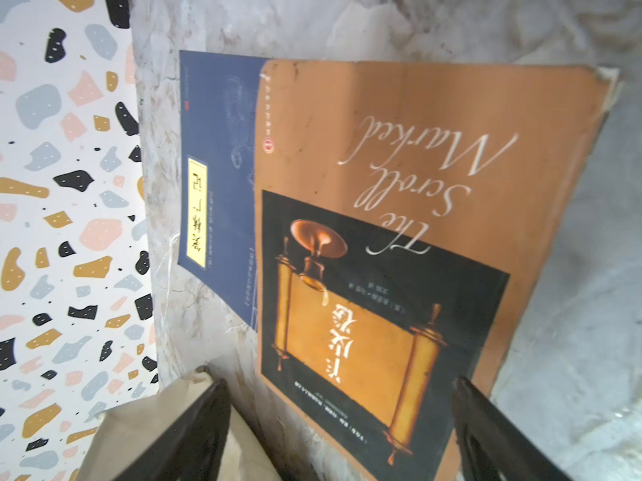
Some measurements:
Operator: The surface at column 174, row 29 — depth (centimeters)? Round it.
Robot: 31
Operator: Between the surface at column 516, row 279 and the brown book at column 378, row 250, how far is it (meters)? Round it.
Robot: 0.06
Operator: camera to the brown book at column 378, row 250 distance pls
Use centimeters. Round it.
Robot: 13
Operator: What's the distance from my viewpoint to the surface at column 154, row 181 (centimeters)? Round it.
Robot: 43
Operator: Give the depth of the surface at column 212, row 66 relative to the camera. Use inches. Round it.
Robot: 8
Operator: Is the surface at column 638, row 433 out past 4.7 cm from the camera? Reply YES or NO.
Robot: YES
